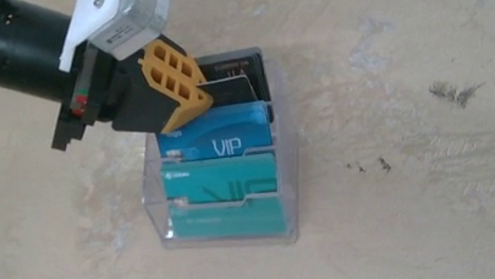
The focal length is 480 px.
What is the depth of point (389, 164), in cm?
34.5
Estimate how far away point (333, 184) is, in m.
0.35
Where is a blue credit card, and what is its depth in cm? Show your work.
Pixel: (226, 130)
Edge pixels: (157, 141), (269, 125)
Apparent size = sqrt((269 - 157)**2 + (141 - 125)**2) = 113 px
Real size ~ 8.3 cm
Distance = focal length * real size / apparent size = 480 * 8.3 / 113 = 35.3 cm
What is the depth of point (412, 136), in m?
0.35
